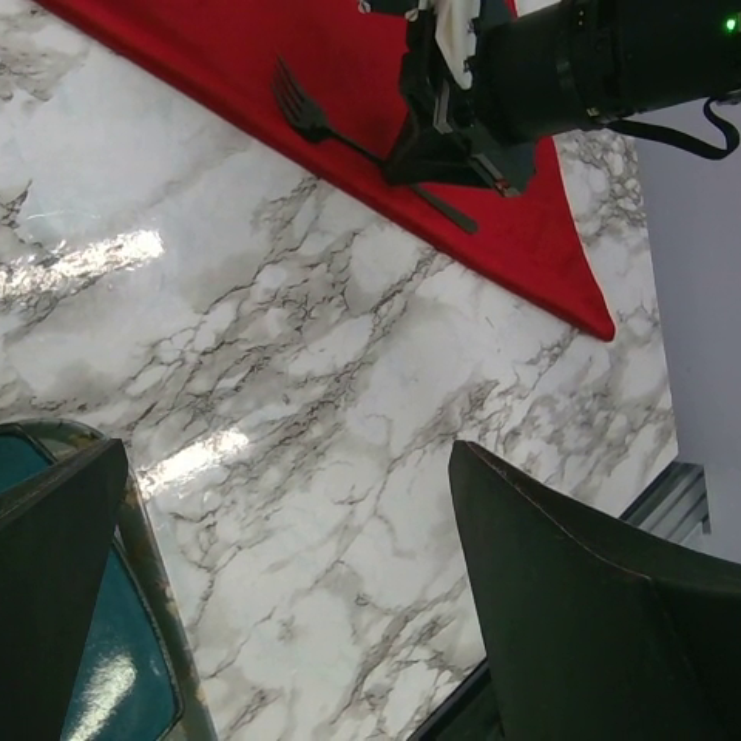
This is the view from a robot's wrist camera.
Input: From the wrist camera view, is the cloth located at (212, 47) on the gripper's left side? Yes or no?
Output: yes
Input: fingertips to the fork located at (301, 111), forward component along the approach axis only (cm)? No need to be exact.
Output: 26 cm
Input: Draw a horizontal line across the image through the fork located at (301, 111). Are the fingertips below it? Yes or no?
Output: yes
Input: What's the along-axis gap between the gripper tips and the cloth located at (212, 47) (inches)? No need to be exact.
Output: 10 in
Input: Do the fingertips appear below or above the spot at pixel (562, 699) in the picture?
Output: above
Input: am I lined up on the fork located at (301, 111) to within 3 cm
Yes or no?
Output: no
